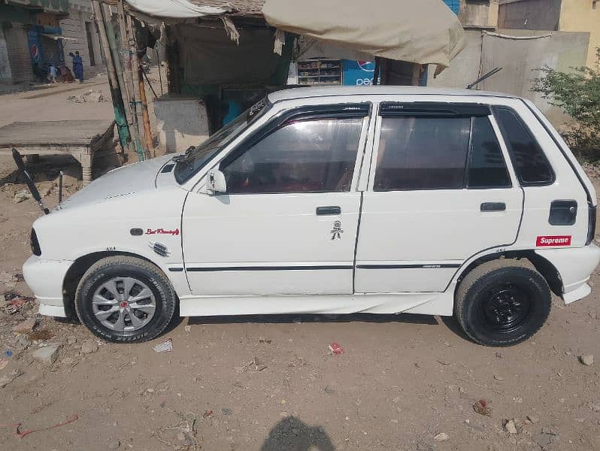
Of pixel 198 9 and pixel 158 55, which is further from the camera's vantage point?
pixel 158 55

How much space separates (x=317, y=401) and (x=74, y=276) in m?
2.00

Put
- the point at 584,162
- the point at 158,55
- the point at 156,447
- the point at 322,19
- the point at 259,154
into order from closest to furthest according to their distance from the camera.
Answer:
the point at 156,447
the point at 259,154
the point at 322,19
the point at 584,162
the point at 158,55

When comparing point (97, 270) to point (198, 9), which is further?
point (198, 9)

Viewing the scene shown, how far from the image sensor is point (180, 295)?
3.52 m

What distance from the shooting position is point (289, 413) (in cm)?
302

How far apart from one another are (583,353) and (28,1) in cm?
2870

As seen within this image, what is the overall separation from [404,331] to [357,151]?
1.55m

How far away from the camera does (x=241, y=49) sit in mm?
10367

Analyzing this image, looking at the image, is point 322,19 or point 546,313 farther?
point 322,19

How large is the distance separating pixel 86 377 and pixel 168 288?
813 mm

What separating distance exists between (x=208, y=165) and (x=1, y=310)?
2.36 meters

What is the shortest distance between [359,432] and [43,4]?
30.0 meters

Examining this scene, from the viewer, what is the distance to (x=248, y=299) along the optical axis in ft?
11.6

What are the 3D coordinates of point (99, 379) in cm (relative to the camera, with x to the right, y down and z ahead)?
(-138, 106, 332)

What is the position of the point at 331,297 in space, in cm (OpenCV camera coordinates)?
(24, 53, 355)

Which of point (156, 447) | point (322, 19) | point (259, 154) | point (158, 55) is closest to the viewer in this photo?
point (156, 447)

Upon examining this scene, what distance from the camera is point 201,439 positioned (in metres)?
2.83

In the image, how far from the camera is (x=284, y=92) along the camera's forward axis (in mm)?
3861

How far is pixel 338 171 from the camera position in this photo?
3332 millimetres

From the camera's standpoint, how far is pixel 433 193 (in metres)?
3.31

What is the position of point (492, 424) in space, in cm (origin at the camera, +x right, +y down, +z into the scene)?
(118, 122, 296)

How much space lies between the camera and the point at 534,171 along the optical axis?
336cm
